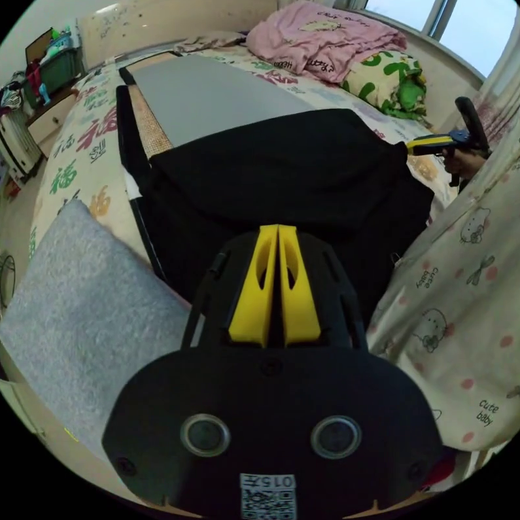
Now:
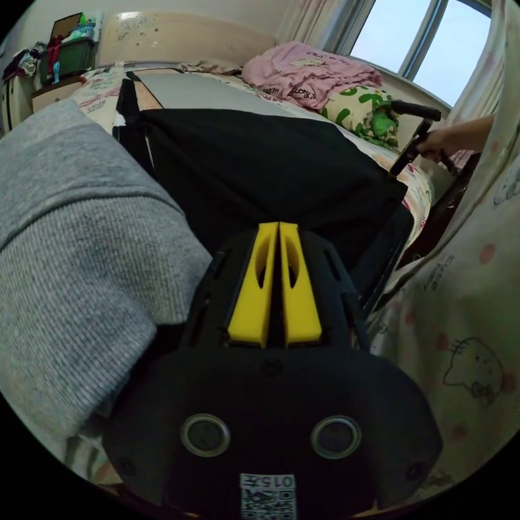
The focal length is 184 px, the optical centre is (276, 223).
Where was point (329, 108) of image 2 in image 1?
[350, 81]
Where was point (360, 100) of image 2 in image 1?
[385, 72]
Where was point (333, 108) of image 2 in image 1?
[356, 81]
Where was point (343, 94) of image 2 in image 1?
[365, 64]
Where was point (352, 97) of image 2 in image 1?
[376, 68]
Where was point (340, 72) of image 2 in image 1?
[359, 36]
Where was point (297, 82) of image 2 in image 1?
[312, 52]
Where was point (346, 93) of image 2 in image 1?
[369, 62]
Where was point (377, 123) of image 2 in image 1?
[405, 95]
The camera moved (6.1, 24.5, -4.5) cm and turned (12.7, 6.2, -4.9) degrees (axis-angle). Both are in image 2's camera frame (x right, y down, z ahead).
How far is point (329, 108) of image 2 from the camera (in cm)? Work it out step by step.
Match in image 1: (350, 81)
Lens distortion: too large to triangulate
Estimated depth ≈ 138.4 cm
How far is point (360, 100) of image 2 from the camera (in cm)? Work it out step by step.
Match in image 1: (385, 72)
Lens distortion: too large to triangulate
Estimated depth ≈ 126.2 cm
